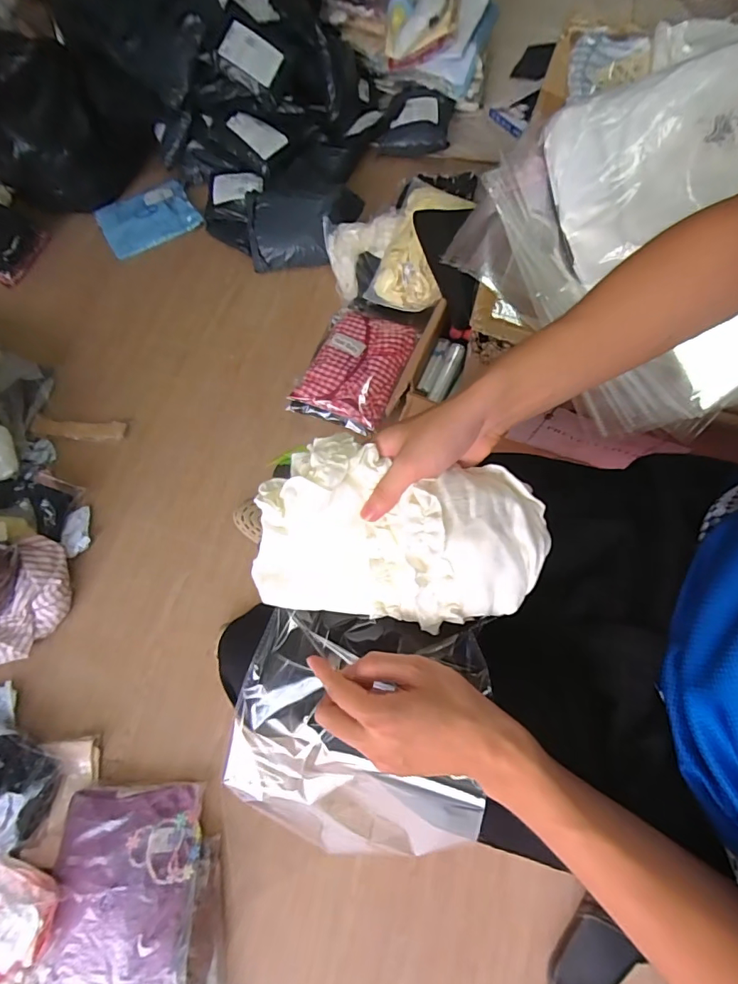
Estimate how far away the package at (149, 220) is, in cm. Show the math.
Opposite edges: (105, 238), (190, 201)
True span ≈ 27.6 cm
Apparent span = sqrt((190 - 105)^2 + (238 - 201)^2) = 93 px
Focal length ≈ 460 px
Depth = focal length * true span / apparent span = 460 * 27.6 / 93 = 136.5 cm
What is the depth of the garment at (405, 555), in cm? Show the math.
Opposite edges: (253, 500), (550, 547)
True span ≈ 25.1 cm
Apparent span = sqrt((550 - 253)^2 + (547 - 500)^2) = 301 px
Depth = focal length * true span / apparent span = 460 * 25.1 / 301 = 38.4 cm
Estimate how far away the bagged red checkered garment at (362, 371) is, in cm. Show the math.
Opposite edges: (374, 316), (328, 421)
True span ≈ 27.5 cm
Apparent span = sqrt((374 - 328)^2 + (421 - 316)^2) = 115 px
Depth = focal length * true span / apparent span = 460 * 27.5 / 115 = 110.0 cm
